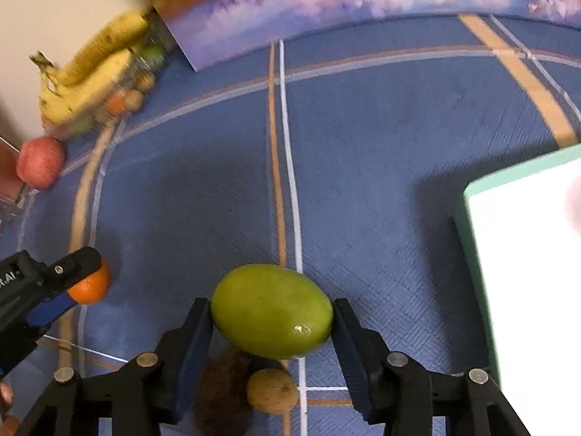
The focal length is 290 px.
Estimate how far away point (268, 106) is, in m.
0.21
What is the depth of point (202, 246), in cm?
19.0
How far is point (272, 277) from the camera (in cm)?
10.9
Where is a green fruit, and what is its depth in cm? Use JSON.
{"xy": [268, 310], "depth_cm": 10.0}
